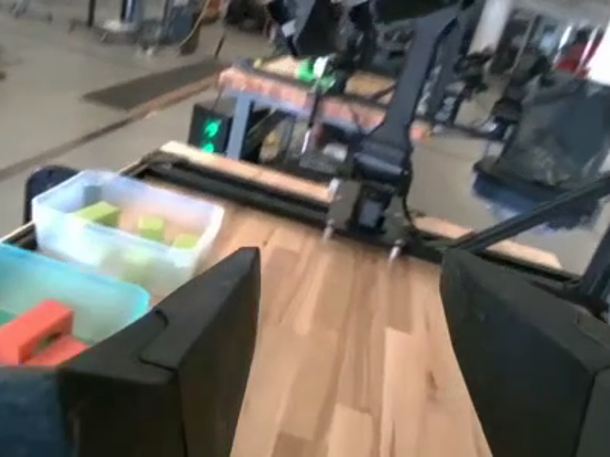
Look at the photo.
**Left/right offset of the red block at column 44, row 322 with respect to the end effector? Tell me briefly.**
Estimate: 239 millimetres left.

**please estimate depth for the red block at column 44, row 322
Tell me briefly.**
The camera is 415 millimetres from the red block at column 44, row 322.

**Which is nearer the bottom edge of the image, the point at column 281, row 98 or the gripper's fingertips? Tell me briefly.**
The gripper's fingertips are nearer the bottom of the image than the point at column 281, row 98.

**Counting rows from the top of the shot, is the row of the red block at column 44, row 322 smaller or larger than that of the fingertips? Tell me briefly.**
The row number is larger for the red block at column 44, row 322.

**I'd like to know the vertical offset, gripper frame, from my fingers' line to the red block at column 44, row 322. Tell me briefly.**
Go 193 millimetres down.

